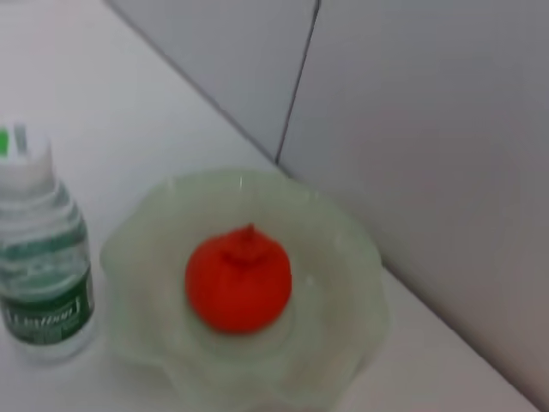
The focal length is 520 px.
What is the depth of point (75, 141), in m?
0.532
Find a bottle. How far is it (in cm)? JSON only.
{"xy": [42, 258], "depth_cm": 30.0}
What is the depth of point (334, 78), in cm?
46.2
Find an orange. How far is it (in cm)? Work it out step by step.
Location: (238, 278)
Opposite edges: (187, 301), (289, 264)
Size in pixels = sqrt((289 - 187)^2 + (301 - 264)^2) = 109 px
Actual size ≈ 8.6 cm
Distance from the camera = focal length * actual size / size in pixels = 520 * 8.6 / 109 = 41.0 cm
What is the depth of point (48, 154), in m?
0.270
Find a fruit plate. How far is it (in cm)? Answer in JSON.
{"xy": [343, 258], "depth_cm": 44.8}
